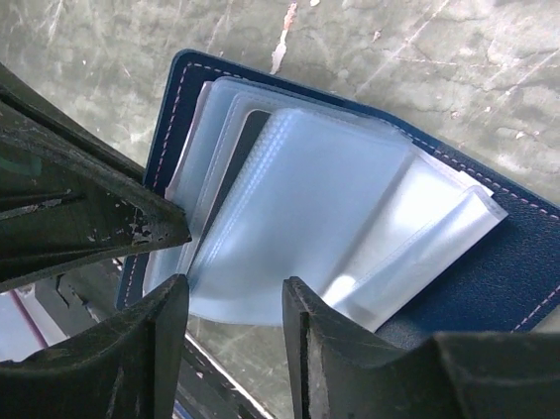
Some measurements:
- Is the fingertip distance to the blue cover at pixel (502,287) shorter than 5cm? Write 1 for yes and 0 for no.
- 0
